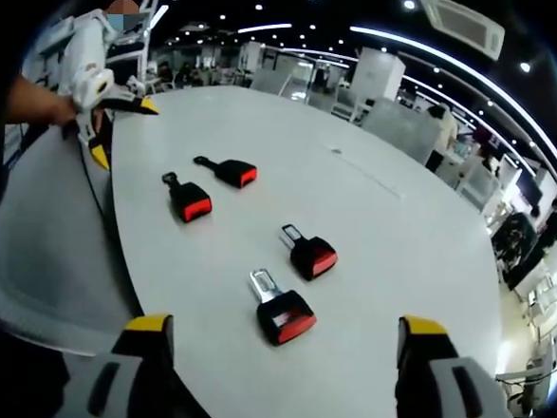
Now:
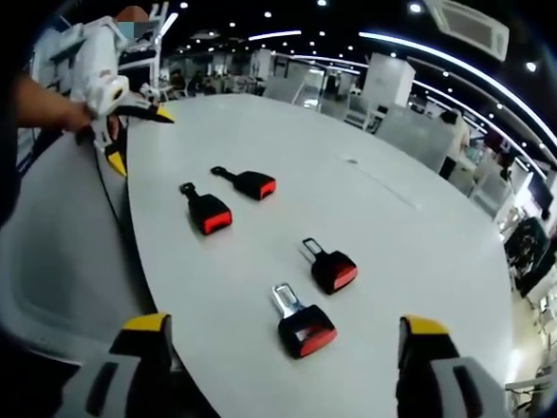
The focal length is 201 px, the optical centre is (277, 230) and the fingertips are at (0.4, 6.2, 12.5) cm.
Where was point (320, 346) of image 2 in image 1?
[299, 332]
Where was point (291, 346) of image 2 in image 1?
[270, 332]
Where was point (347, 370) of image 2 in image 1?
[329, 358]
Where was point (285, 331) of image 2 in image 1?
[263, 316]
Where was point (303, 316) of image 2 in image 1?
[281, 302]
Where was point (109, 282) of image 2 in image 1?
[92, 272]
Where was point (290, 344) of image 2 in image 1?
[269, 330]
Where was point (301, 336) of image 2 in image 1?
[279, 322]
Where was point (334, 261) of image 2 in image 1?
[313, 247]
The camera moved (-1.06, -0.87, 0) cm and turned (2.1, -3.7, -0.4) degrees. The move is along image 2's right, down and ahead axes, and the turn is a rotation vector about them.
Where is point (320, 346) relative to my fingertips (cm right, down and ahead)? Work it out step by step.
Same point in image 1: (299, 332)
Lens distortion: too large to triangulate
Estimated depth ≈ 18.4 cm
Right of the camera ≈ 4.6 cm
Down from the camera ≈ 12.2 cm
From the fingertips = (right, down, depth) − fingertips = (4.6, 12.2, 18.4) − (0.4, 6.2, 12.5) = (4.2, 6.0, 5.9) cm
Between the fingers? no
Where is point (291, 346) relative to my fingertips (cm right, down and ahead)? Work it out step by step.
Same point in image 1: (270, 332)
Lens distortion: too large to triangulate
Estimated depth ≈ 17.9 cm
Right of the camera ≈ 1.5 cm
Down from the camera ≈ 11.7 cm
From the fingertips = (right, down, depth) − fingertips = (1.5, 11.7, 17.9) − (0.4, 6.2, 12.5) = (1.1, 5.5, 5.4) cm
Between the fingers? no
